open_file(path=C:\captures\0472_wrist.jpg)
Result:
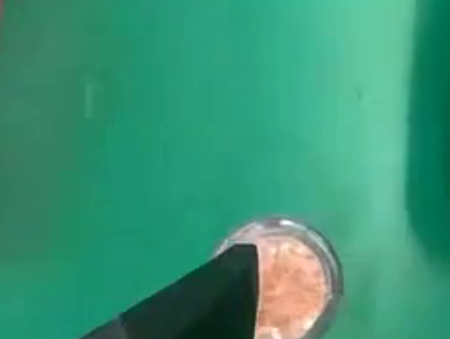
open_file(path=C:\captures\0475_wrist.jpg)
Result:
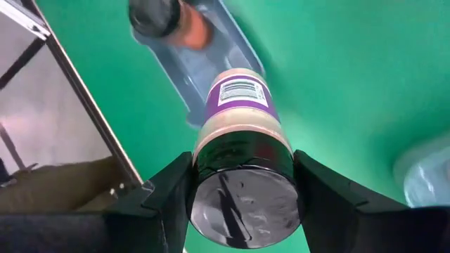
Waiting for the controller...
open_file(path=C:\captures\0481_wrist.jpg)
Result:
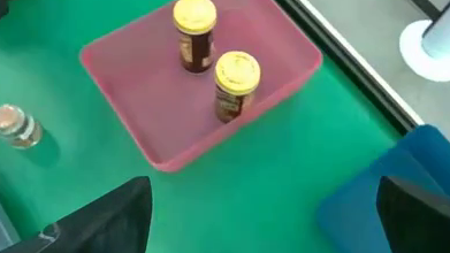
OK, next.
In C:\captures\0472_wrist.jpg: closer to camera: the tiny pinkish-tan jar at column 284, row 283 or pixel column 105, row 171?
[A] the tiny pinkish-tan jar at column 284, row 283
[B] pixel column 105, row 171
[A]
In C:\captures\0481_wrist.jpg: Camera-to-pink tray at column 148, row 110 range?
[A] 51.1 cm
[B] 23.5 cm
[A]
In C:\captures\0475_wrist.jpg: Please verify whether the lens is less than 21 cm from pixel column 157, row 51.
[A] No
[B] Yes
[A]
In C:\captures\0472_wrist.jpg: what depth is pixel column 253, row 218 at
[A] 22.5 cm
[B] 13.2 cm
[A]
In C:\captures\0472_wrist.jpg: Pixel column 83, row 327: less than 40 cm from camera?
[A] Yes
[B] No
[A]
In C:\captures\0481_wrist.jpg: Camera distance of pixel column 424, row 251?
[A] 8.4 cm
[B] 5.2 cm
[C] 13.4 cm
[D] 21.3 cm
[A]
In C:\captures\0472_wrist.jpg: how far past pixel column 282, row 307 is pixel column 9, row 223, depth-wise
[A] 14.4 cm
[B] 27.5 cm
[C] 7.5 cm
[C]
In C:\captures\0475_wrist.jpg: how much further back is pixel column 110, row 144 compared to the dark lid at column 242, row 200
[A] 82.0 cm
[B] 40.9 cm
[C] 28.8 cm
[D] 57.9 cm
[C]
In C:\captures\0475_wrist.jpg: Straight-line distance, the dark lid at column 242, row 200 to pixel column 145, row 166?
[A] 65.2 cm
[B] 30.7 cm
[B]
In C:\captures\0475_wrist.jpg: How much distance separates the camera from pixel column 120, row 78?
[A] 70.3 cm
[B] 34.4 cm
[B]
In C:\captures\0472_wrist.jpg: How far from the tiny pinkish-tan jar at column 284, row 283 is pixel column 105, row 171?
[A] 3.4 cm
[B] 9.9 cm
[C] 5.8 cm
[B]
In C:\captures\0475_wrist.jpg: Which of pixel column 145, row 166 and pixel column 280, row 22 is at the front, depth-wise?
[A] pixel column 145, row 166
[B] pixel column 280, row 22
[B]
